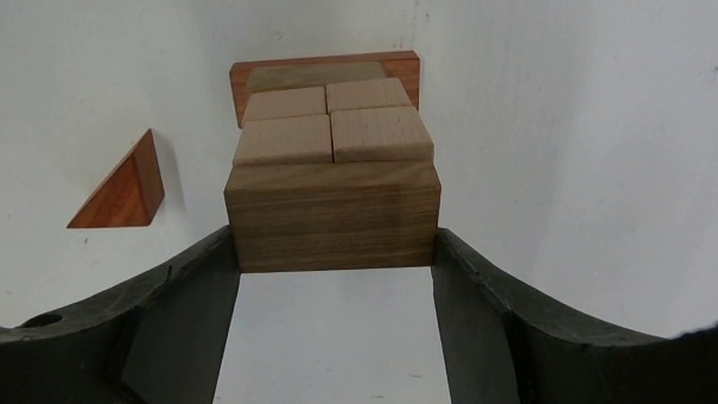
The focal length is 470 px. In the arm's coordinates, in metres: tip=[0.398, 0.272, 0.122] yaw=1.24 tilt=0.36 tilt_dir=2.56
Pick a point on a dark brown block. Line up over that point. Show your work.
Dark brown block: at (334, 214)
Spot straight below the gripper: (335, 235)
Error right in the image ~ -0.001 m
Error up in the image ~ 0.015 m
Image right, in the arm's axes = (cos(yaw), sin(yaw)) = (cos(1.24), sin(1.24)) = (0.325, 0.946)
Image up, in the arm's axes = (-sin(yaw), cos(yaw)) = (-0.946, 0.325)
Move = error right * image right + error up * image up = -0.001 * (0.325, 0.946) + 0.015 * (-0.946, 0.325) = (-0.015, 0.004) m
Goal = tip + move = (0.398, 0.272) + (-0.015, 0.004) = (0.383, 0.276) m
Length of the move = sqrt((-0.015)**2 + 0.004**2) = 0.016 m
Lined up before moving (within 0.02 m)? 0.016 < 0.02, so yes
